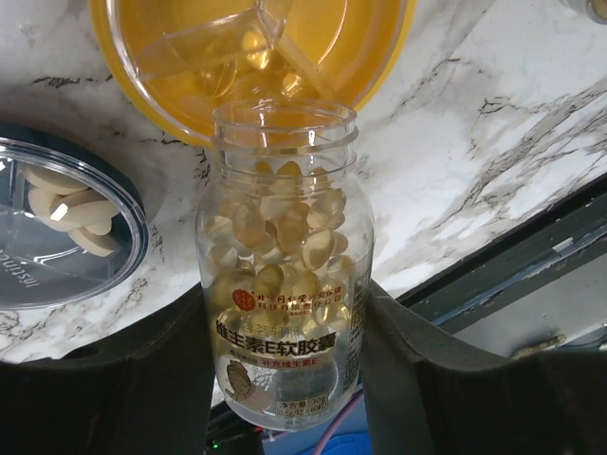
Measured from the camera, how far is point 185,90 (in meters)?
0.096

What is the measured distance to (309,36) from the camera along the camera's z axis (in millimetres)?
99

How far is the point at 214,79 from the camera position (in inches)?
3.91

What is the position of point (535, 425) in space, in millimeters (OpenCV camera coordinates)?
(23, 20, 37)

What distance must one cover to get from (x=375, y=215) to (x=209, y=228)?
11.0 centimetres

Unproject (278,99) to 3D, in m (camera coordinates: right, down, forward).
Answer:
(-0.008, -0.038, 0.106)

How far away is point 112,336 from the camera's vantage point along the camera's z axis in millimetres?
84

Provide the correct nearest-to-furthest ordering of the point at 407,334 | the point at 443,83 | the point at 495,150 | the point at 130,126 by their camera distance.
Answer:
the point at 407,334 → the point at 130,126 → the point at 443,83 → the point at 495,150

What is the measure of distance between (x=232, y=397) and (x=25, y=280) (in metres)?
0.082

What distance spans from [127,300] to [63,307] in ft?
0.088

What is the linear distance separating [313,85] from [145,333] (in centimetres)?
7.9

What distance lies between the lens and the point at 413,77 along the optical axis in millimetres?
129

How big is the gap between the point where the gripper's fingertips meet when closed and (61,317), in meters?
0.113

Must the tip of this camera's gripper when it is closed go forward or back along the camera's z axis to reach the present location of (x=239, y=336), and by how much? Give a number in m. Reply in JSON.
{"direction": "back", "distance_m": 0.051}

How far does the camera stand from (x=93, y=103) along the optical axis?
10.3cm

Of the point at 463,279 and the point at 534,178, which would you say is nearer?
the point at 534,178

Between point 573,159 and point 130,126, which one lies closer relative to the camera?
point 130,126

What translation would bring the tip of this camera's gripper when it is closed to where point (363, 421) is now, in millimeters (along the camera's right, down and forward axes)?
(113, 331, 533)

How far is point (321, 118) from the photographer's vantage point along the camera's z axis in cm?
9.0

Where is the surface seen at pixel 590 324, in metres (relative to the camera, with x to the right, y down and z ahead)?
(0.467, 0.152, 0.603)

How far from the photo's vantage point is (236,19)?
0.300ft

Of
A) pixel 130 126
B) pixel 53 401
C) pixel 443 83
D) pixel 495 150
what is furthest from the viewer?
pixel 495 150

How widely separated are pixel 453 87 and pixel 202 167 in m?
0.097

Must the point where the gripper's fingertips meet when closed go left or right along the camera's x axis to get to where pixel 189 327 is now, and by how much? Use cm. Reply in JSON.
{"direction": "left", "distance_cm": 2.5}

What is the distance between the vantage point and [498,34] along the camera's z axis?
0.413 ft

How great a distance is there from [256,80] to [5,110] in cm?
6.7

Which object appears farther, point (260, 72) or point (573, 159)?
point (573, 159)
